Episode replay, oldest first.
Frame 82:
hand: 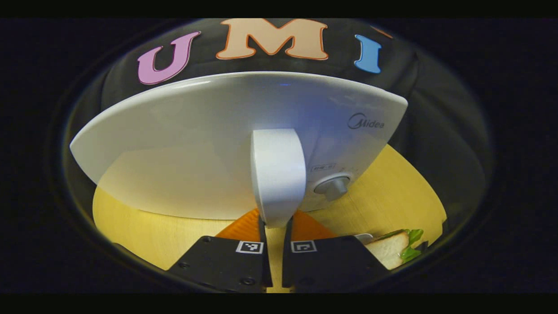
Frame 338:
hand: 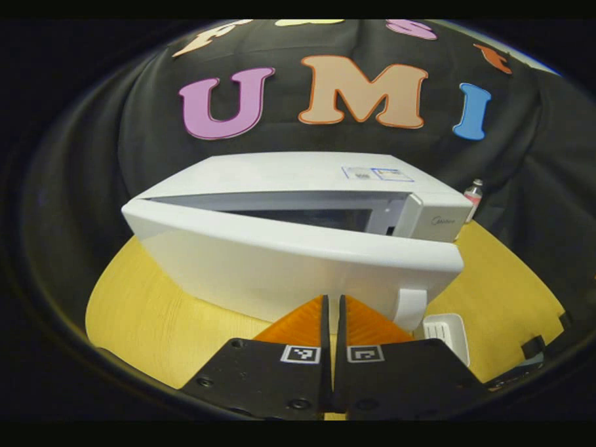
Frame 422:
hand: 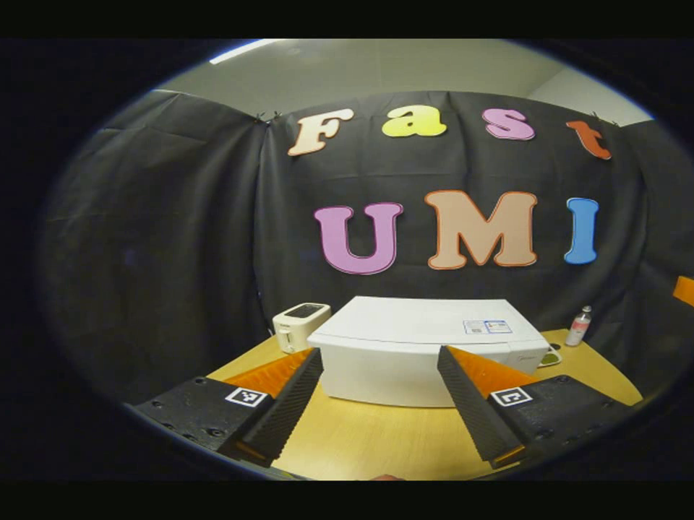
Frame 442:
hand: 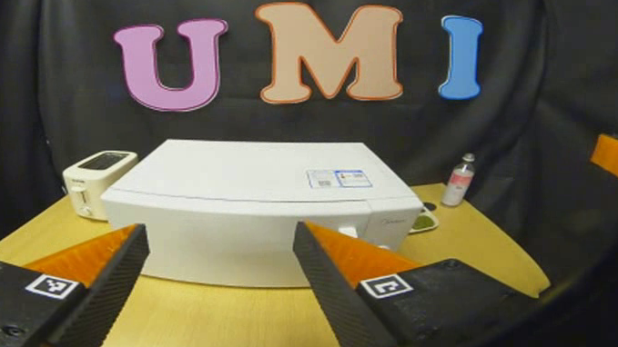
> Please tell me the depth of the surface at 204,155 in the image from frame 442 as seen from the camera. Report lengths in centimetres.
46.5 cm
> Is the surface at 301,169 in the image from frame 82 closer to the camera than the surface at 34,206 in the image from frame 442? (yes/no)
Yes
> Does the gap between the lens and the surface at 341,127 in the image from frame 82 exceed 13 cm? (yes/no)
No
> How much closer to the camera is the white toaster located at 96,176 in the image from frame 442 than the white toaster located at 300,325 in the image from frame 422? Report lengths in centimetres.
12.8 cm
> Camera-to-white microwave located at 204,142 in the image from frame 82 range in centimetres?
7.4 cm
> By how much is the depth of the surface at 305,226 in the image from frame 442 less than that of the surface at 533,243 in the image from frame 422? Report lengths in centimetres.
36.8 cm
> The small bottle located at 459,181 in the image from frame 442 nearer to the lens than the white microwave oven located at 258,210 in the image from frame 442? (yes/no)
No
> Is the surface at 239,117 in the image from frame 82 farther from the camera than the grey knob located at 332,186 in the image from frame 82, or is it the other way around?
The grey knob located at 332,186 in the image from frame 82
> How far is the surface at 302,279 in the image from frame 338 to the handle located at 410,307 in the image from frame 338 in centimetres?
8.6 cm
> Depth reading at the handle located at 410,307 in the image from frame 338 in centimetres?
12.7 cm
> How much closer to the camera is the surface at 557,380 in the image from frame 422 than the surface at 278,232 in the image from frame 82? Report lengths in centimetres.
14.6 cm
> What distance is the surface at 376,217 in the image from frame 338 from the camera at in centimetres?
22.5 cm
